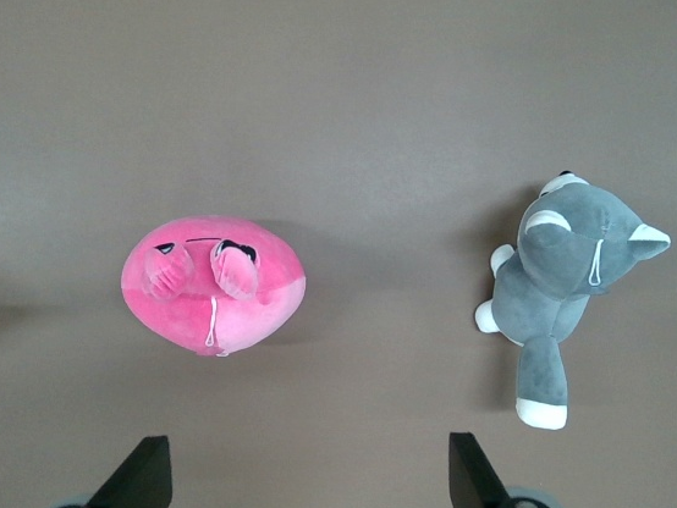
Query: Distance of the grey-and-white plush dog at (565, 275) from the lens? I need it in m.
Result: approximately 0.46 m
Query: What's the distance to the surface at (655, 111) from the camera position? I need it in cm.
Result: approximately 59 cm
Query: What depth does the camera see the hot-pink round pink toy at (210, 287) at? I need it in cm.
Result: approximately 43 cm
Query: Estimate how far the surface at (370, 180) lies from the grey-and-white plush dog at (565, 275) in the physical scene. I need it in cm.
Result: approximately 25 cm
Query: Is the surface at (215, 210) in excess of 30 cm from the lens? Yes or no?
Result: yes
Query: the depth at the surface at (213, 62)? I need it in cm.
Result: approximately 57 cm
